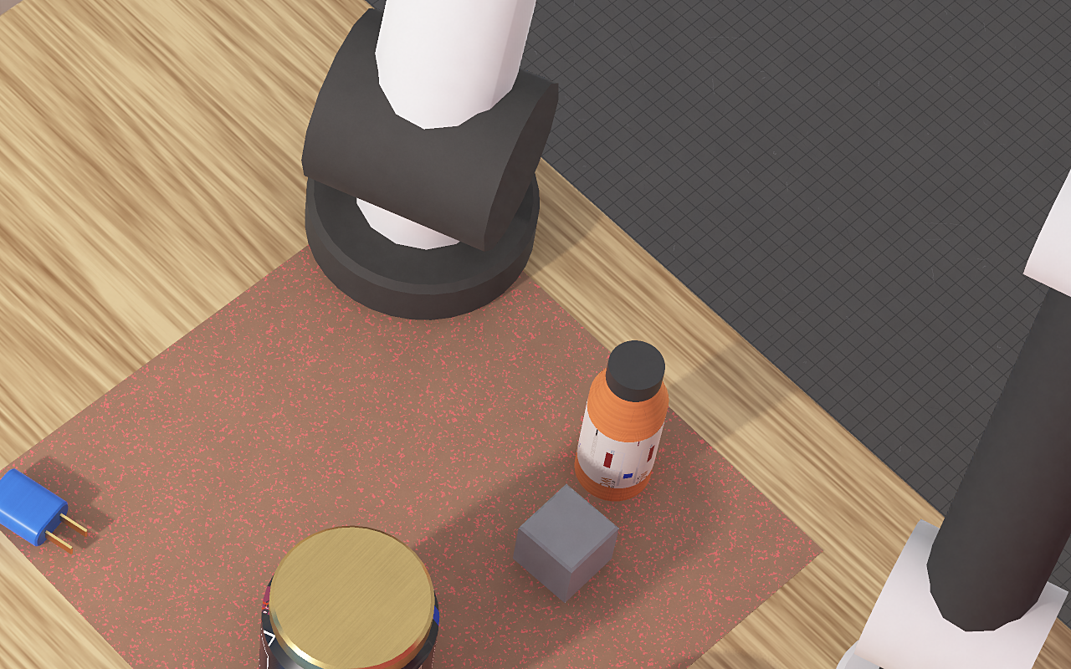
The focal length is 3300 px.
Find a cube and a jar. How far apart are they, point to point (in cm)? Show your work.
Cube: at (565, 543), depth ≈ 174.6 cm
Jar: at (349, 605), depth ≈ 163.7 cm
Gap across the image ≈ 11.1 cm
Depth gap = 174.6 - 163.7 = 10.9 cm
Straight-line distance = √(gap across the image² + depth gap²) = √(11.1² + 10.9²) = 15.6 cm
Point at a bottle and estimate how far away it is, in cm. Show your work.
Location: (622, 423)
Opposite edges: (585, 411), (662, 430)
Size in pixels = √((662 - 585)² + (430 - 411)²) = 79 px
Physical size ≈ 4.2 cm
Depth = focal length × physical size / size in pixels = 3300 × 4.2 / 79 = 175.4 cm
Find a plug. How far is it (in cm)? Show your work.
Location: (33, 510)
Opposite edges: (24, 538), (52, 493)
Size in pixels = √((52 - 24)² + (538 - 493)²) = 53 px
Physical size ≈ 2.8 cm
Depth = focal length × physical size / size in pixels = 3300 × 2.8 / 53 = 174.3 cm
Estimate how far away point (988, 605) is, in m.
1.590
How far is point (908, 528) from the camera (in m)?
1.814
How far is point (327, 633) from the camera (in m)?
1.628
